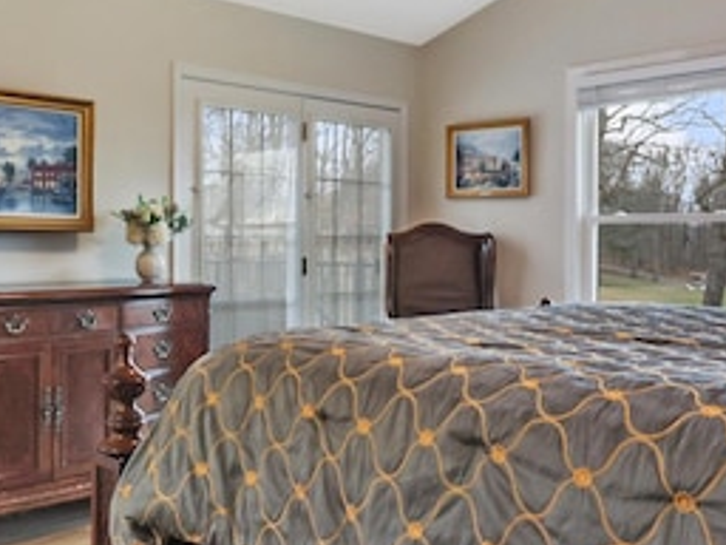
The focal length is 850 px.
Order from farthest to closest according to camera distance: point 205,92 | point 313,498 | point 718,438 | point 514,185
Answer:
point 514,185, point 205,92, point 313,498, point 718,438

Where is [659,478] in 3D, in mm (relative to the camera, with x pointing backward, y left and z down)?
(-1252, -389, 279)

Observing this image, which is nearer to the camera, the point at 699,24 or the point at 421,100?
the point at 699,24

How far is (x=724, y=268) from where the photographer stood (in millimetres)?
4668

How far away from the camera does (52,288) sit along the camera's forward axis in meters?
3.40

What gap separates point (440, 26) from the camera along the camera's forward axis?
5433mm

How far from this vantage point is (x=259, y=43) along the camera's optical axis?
15.1ft

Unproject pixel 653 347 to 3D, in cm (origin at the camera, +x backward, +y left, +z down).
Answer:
(-200, -61, 16)

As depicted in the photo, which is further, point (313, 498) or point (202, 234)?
point (202, 234)

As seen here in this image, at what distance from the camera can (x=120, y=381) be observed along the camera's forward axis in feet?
6.37

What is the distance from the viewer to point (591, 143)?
5.05 m

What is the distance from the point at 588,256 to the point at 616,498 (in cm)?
392

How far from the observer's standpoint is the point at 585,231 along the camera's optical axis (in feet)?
16.7

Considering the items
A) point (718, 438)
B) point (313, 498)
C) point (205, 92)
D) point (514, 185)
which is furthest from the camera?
point (514, 185)

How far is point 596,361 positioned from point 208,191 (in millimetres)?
3076

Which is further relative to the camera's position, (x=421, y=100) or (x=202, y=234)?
(x=421, y=100)

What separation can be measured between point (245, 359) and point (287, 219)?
318cm

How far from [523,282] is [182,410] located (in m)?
3.66

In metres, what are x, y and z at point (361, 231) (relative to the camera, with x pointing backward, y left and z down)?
(-5.36, 0.04, -0.26)

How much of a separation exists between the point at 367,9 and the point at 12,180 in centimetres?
242

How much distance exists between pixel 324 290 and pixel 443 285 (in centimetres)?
70

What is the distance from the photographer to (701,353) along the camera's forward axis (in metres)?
1.91

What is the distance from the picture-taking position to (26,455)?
3.09m
